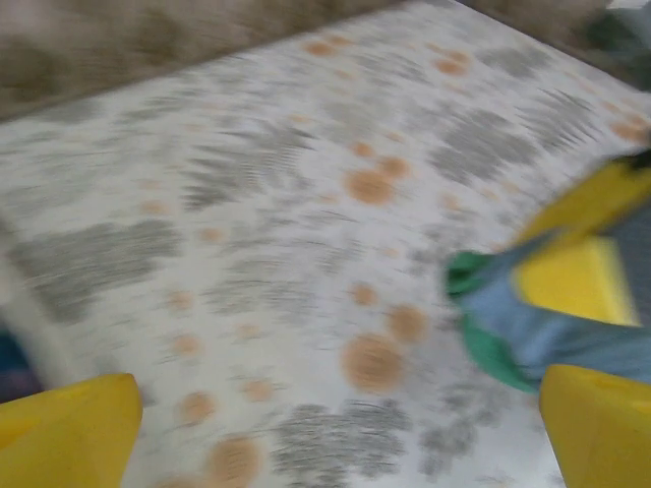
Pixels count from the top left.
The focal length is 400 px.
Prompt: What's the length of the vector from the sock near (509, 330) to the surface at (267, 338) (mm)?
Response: 163 millimetres.

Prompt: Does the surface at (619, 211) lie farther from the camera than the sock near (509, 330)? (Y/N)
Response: N.

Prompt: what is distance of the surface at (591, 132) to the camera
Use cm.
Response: 48.4 centimetres.

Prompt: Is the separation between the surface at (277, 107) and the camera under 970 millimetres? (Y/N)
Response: Y.

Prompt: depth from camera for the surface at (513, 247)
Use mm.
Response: 176 millimetres.

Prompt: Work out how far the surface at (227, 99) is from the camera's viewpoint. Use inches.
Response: 17.4 inches.

